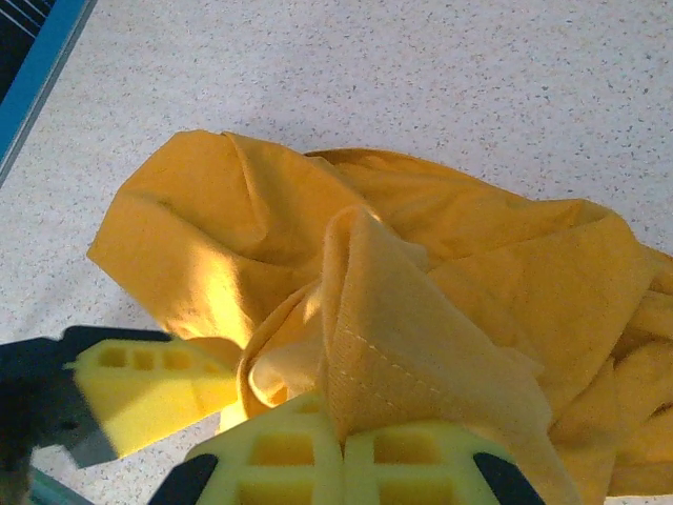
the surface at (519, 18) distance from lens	15 inches
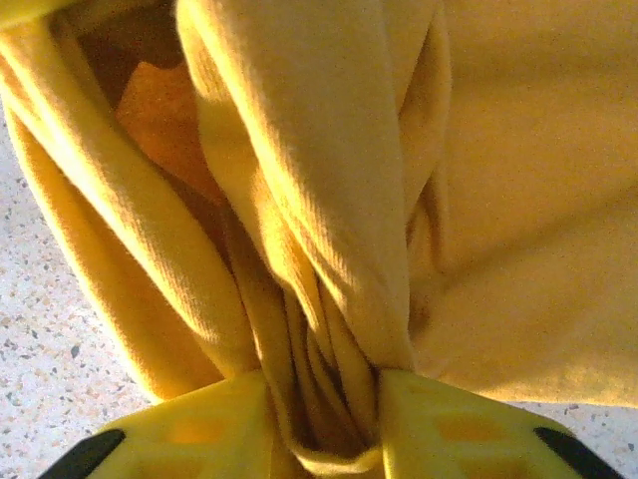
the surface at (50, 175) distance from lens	4 inches
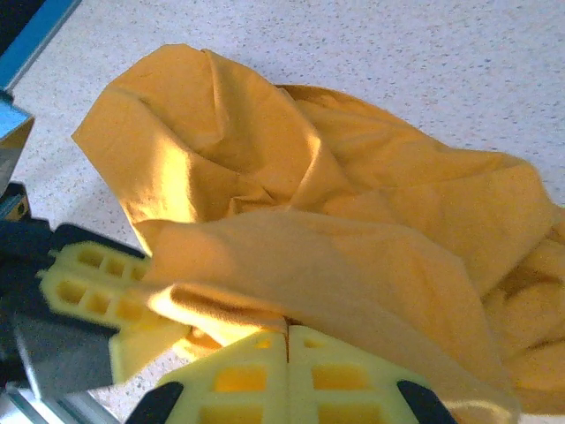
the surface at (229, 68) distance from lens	12 inches
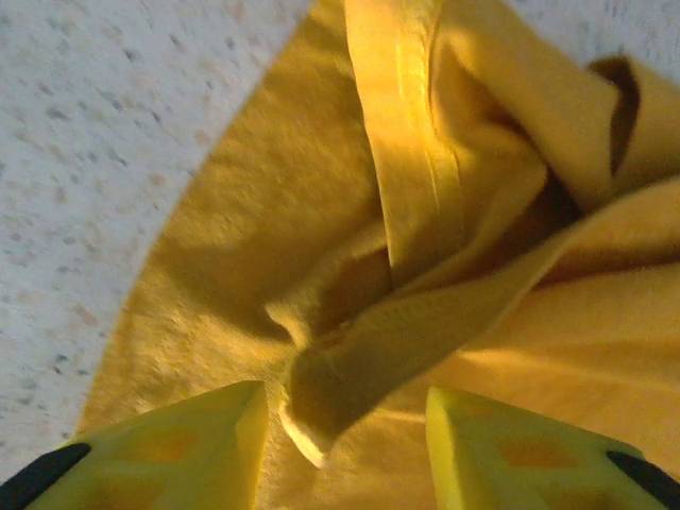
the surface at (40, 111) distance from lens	4 inches
